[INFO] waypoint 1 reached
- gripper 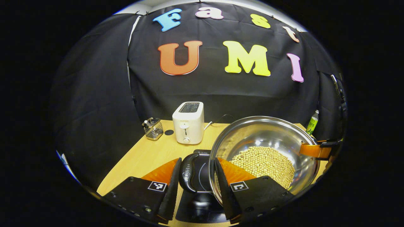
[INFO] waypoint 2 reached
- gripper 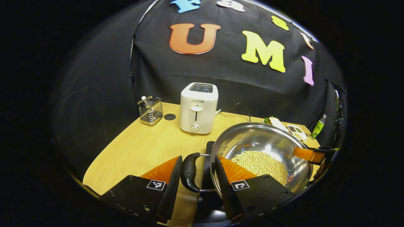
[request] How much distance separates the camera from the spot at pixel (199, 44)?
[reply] 445 mm
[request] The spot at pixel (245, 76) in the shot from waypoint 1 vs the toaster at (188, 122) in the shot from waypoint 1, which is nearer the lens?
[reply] the toaster at (188, 122) in the shot from waypoint 1
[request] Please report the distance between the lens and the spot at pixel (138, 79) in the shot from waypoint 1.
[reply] 611 mm
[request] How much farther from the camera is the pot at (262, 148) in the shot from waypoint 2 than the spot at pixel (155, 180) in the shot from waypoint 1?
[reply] 135 mm
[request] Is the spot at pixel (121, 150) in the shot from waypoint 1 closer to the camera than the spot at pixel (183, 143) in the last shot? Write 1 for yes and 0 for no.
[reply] 0
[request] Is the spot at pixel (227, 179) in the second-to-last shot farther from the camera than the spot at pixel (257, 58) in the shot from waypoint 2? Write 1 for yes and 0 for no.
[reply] 0
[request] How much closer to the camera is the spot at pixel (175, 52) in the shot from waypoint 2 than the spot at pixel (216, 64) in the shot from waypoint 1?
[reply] 110 mm
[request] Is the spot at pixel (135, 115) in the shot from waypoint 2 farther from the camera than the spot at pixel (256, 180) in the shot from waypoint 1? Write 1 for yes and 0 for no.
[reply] 1
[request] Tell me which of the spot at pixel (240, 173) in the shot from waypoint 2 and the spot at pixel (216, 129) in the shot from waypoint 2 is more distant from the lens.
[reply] the spot at pixel (216, 129) in the shot from waypoint 2
